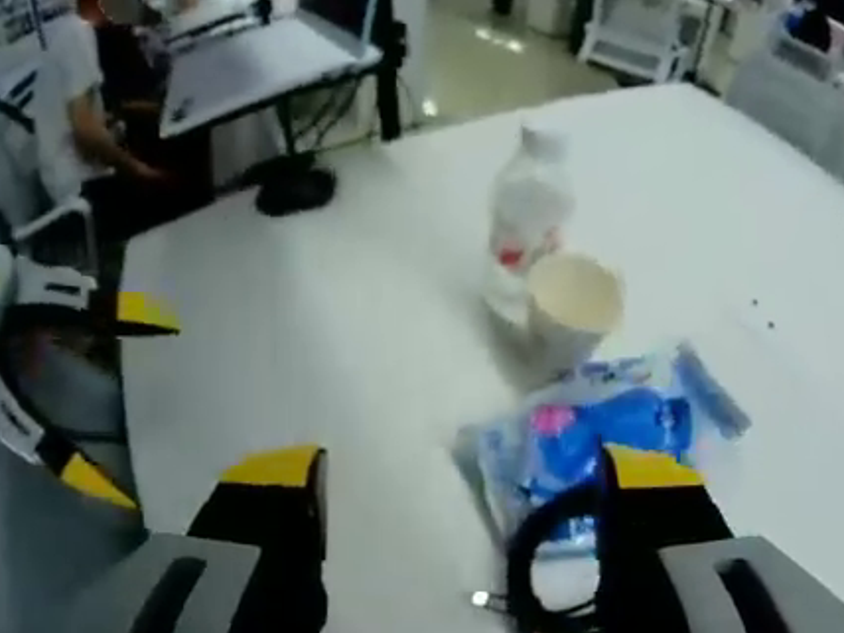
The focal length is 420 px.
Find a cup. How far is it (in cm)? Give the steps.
Location: (574, 290)
Opposite edges: (574, 255), (574, 367)
Size in pixels = 367 - 255 = 112 px
Physical size ~ 8.4 cm
Depth = focal length * physical size / size in pixels = 420 * 8.4 / 112 = 31.5 cm
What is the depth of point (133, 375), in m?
0.30
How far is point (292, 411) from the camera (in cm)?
29.6
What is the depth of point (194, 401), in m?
0.29
